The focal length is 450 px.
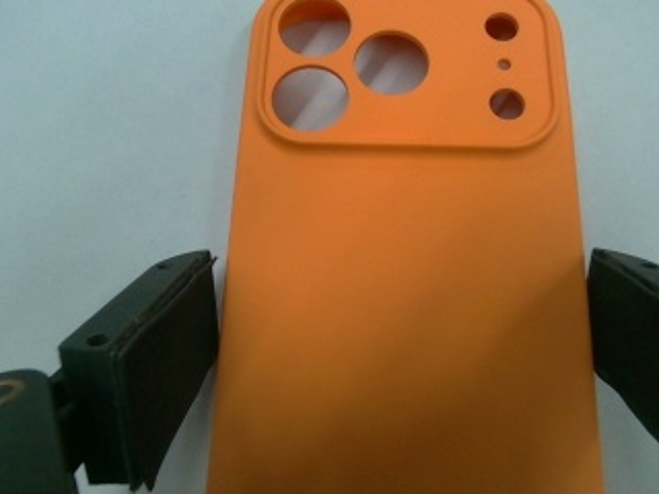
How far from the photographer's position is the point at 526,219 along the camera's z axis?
0.280 feet

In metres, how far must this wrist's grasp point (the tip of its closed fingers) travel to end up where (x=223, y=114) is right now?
0.059

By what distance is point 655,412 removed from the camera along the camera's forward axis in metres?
0.066

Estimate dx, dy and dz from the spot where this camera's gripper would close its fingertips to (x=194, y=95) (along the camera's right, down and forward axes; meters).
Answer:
(-0.050, -0.047, 0.005)

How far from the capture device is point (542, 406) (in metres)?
0.077

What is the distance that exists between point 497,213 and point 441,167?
14 mm

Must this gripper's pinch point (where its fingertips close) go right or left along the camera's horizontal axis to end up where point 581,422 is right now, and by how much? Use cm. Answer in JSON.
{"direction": "right", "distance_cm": 3.0}

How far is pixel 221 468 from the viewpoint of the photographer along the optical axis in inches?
3.15

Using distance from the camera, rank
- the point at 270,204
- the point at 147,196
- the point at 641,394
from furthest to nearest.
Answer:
the point at 147,196
the point at 270,204
the point at 641,394

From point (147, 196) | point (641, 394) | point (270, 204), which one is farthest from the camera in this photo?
point (147, 196)

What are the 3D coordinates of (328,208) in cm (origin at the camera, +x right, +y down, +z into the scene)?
(0.0, -0.8, 8.9)

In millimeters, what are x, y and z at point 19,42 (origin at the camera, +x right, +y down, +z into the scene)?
(-85, -56, 126)

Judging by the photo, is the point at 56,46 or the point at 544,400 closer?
the point at 544,400

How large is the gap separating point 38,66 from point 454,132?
11.2cm

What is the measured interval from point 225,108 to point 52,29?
0.183ft

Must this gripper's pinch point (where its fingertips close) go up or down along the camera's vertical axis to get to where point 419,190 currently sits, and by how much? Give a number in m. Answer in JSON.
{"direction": "up", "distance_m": 0.019}

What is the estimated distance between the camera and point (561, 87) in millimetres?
90

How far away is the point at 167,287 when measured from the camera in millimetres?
74

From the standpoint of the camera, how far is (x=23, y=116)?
12.0 cm

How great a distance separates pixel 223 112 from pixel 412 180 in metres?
0.056

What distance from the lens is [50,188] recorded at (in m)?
0.115

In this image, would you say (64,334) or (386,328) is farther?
(64,334)

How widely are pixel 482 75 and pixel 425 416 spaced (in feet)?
0.227

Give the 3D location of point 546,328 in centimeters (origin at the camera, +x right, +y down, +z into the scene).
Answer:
(4.0, 1.5, 8.1)

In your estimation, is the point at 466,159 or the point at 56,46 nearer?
the point at 466,159

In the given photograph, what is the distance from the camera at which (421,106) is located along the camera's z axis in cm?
9.1

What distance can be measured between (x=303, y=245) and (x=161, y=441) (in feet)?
0.134
